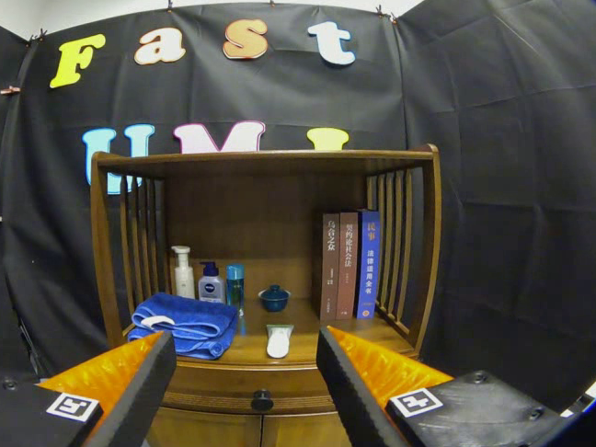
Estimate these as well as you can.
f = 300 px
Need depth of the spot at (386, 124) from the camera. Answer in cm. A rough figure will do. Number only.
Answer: 116
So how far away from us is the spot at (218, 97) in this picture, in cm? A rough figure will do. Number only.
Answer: 104
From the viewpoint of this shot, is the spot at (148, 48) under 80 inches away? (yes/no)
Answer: yes
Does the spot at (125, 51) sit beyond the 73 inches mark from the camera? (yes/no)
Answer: no
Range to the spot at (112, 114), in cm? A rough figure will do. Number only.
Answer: 97
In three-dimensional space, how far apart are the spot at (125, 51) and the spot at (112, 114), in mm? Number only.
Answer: 397
